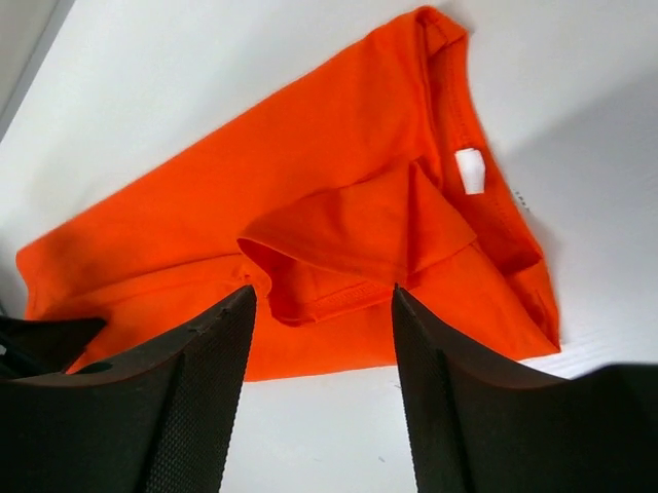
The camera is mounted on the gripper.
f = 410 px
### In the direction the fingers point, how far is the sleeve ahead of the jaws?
9.0 cm

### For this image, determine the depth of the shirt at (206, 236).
35.5 cm

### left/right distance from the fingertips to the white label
right 8.2 cm

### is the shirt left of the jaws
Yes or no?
yes

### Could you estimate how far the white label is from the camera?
23.5 cm

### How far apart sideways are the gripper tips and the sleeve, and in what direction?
right 1.9 cm

